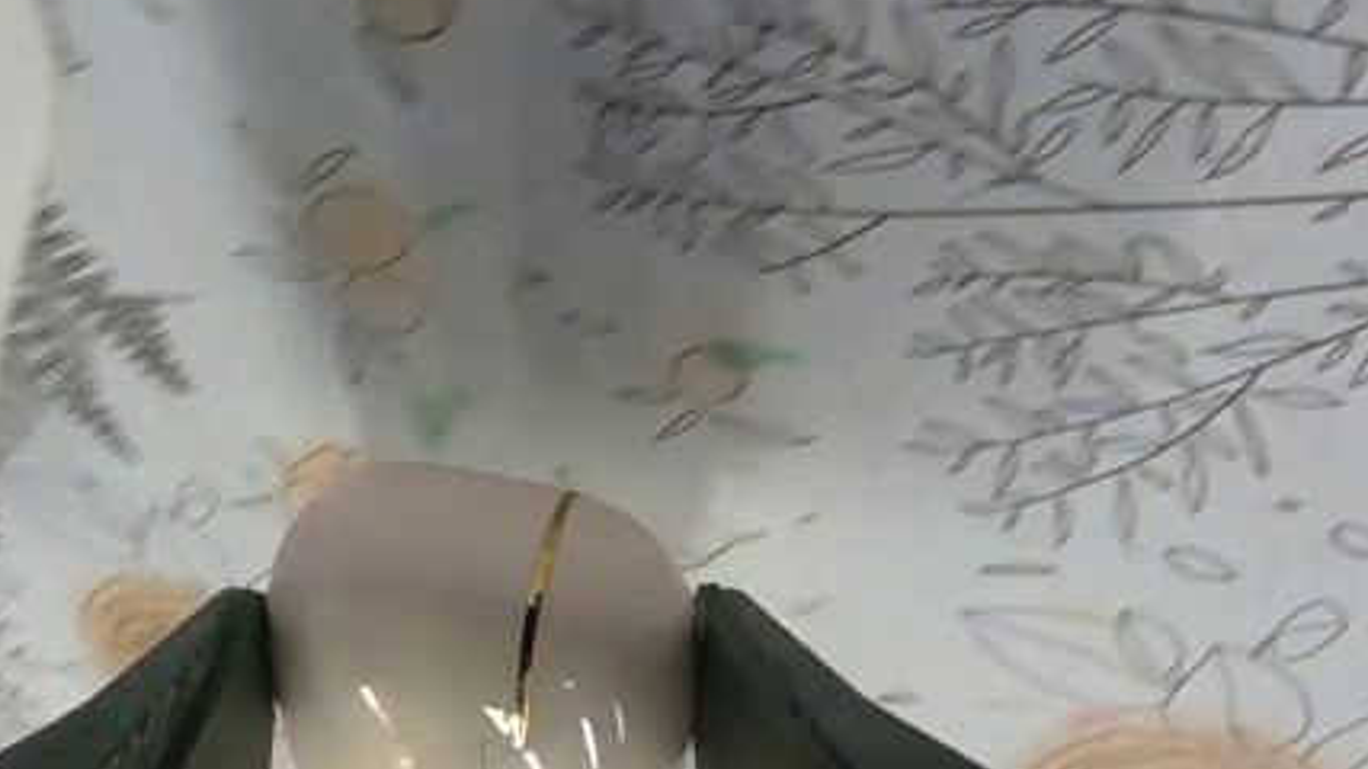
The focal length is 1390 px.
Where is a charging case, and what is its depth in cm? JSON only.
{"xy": [437, 709], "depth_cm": 13.1}
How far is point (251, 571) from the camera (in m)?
0.207
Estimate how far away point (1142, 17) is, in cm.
11.7
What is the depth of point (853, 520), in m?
0.163
